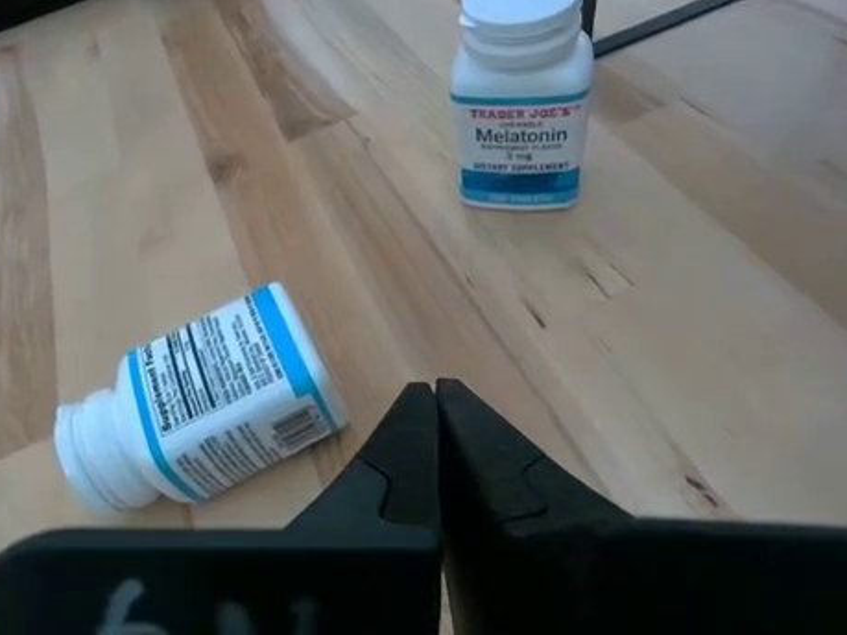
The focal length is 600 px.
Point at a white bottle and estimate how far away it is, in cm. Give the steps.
Position in the image: (523, 56)
Edge pixels: (453, 82), (587, 94)
Span in pixels = √((587 - 453)² + (94 - 82)²) = 135 px
True span ≈ 4.7 cm
Depth = focal length × true span / span in pixels = 600 × 4.7 / 135 = 20.9 cm
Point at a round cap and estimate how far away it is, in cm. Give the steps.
Position in the image: (519, 4)
Edge pixels: (462, 3), (580, 3)
Span in pixels = 580 - 462 = 118 px
True span ≈ 3.8 cm
Depth = focal length × true span / span in pixels = 600 × 3.8 / 118 = 19.3 cm
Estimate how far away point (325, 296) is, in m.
0.244
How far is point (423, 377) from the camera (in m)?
0.212
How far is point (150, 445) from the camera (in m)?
0.174
